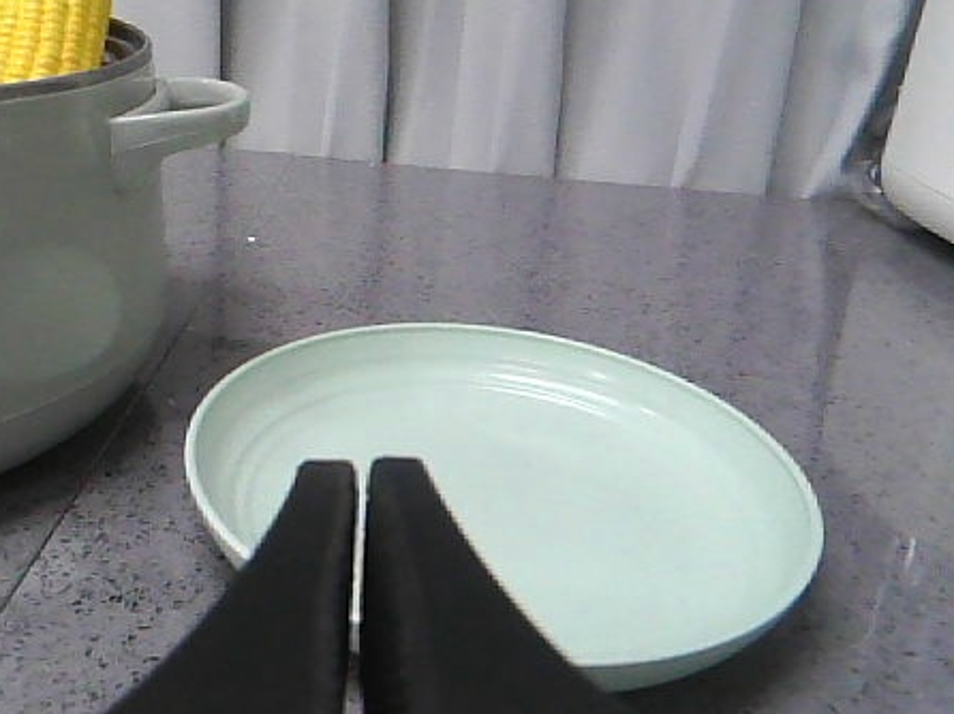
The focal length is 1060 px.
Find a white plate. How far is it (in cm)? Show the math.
Pixel: (644, 520)
Opposite edges: (213, 388), (804, 585)
Size in pixels = √((804 - 213)² + (585 - 388)²) = 623 px
Real size ≈ 19.4 cm
Depth = focal length × real size / size in pixels = 1060 × 19.4 / 623 = 33.0 cm
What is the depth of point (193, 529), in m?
0.338
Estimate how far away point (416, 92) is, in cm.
79.3
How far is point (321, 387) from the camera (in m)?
0.403
